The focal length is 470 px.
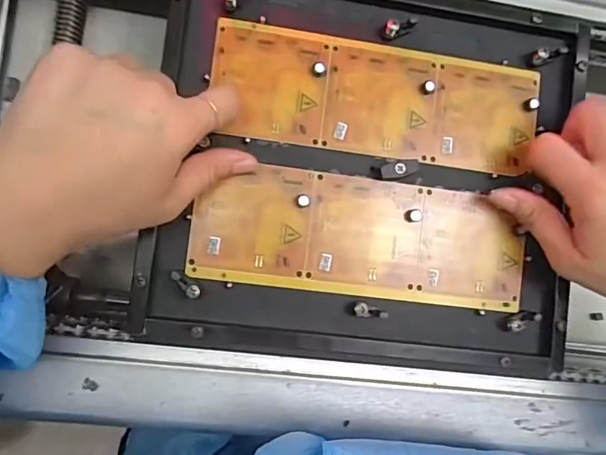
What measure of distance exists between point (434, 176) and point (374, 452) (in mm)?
173

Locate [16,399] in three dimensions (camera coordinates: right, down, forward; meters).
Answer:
(-0.159, 0.096, 0.259)

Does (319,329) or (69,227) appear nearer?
(69,227)

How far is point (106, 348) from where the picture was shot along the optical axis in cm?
27.3

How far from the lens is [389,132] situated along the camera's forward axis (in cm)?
29.8

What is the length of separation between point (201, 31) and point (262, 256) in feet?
0.471

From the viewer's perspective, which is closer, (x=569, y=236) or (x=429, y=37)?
(x=569, y=236)

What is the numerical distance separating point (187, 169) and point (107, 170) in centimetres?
5.0

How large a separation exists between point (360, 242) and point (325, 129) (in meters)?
0.075

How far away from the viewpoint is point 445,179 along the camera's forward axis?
0.997 feet

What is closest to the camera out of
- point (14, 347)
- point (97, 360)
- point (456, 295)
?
point (14, 347)

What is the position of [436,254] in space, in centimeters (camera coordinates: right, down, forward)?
(8.5, 1.7, 30.0)

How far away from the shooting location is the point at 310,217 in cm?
29.1

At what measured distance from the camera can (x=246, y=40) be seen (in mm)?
288

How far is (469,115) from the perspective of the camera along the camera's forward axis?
30.5 cm

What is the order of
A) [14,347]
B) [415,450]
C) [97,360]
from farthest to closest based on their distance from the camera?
[97,360] > [415,450] > [14,347]

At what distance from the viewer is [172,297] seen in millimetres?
283

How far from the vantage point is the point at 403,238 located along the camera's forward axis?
297 mm

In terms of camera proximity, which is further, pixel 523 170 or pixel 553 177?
pixel 523 170

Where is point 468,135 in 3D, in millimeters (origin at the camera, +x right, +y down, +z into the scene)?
(108, -60, 305)

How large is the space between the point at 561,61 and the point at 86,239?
313 mm

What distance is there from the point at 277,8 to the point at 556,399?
0.303 meters

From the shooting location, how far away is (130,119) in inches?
8.31
